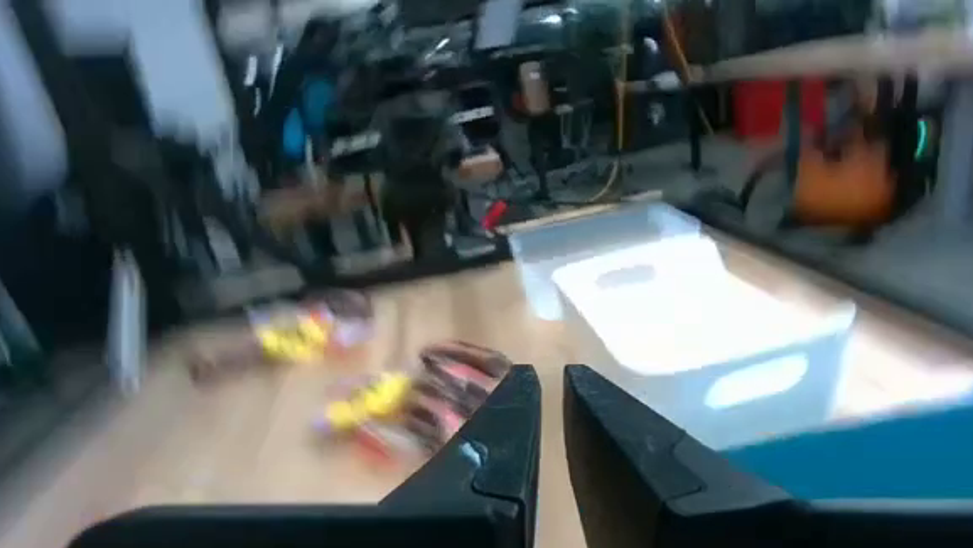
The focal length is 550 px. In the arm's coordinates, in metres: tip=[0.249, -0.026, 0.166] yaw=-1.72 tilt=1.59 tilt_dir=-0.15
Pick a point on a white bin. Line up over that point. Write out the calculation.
White bin: pixel (665, 292)
Going straight down, the gripper lands: below the image
Error right in the image ≈ 0.098 m
Error up in the image ≈ 0.357 m
Image right, in the arm's axes = (cos(yaw), sin(yaw)) = (cos(-1.72), sin(-1.72)) = (-0.149, -0.989)
Image up, in the arm's axes = (-sin(yaw), cos(yaw)) = (0.989, -0.149)
Move = error right × image right + error up × image up = 0.098 × (-0.149, -0.989) + 0.357 × (0.989, -0.149) = (0.338, -0.150) m
Target = tip + move = (0.249, -0.026) + (0.338, -0.150) = (0.587, -0.176) m
Length of the move = √(0.338² + (-0.150)²) = 0.370 m
Lined up before the move (within 0.02 m)? 0.370 ≥ 0.02, so no
